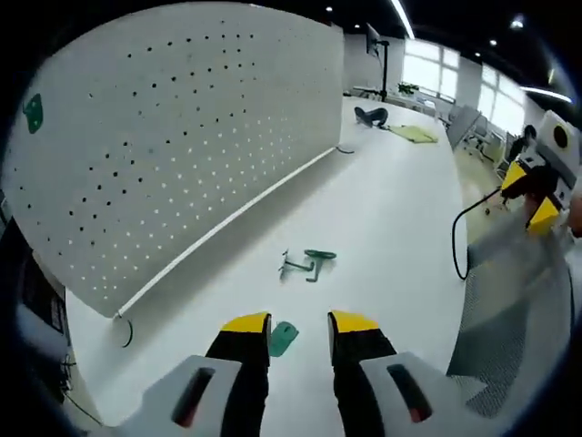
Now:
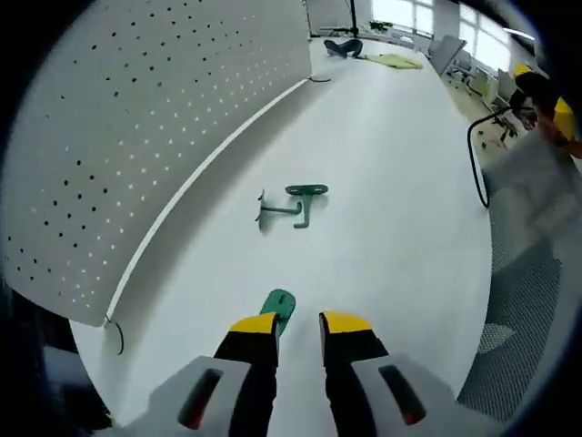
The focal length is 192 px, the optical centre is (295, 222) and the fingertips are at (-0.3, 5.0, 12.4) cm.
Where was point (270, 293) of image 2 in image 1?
[278, 324]
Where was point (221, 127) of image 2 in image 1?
[258, 182]
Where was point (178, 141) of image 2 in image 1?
[222, 185]
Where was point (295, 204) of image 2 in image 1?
[309, 263]
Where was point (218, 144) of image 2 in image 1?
[256, 195]
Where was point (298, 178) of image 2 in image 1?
[315, 243]
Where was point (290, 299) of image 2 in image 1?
[293, 330]
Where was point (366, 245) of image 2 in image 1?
[358, 302]
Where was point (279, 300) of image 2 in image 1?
[284, 330]
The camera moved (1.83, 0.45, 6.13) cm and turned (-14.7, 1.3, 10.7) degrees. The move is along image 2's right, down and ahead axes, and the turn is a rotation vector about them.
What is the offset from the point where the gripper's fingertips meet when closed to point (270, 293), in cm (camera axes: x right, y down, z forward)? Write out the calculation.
In image 1: (278, 324)
Lens distortion: too large to triangulate
Estimated depth: about 15.5 cm
Right of the camera: about -2.2 cm
Down from the camera: about 6.0 cm
From the fingertips = (right, down, depth) - fingertips = (-2.2, 6.0, 15.5) - (-0.3, 5.0, 12.4) = (-1.9, 1.0, 3.1) cm
Is that point where the fingertips would close? no
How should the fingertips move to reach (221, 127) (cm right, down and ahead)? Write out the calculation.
In image 1: (258, 182)
Lens distortion: too large to triangulate
Estimated depth: about 26.2 cm
Right of the camera: about -11.8 cm
Down from the camera: about -15.0 cm
From the fingertips = (right, down, depth) - fingertips = (-11.8, -15.0, 26.2) - (-0.3, 5.0, 12.4) = (-11.5, -20.0, 13.8) cm
Is that point where the fingertips would close? no
